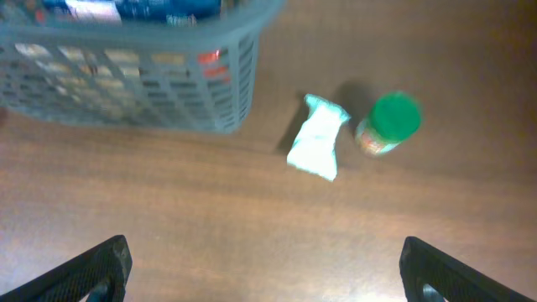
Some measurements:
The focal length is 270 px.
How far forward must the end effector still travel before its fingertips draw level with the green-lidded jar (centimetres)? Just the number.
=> 27.7
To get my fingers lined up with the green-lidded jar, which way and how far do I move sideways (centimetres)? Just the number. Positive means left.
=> -16.7
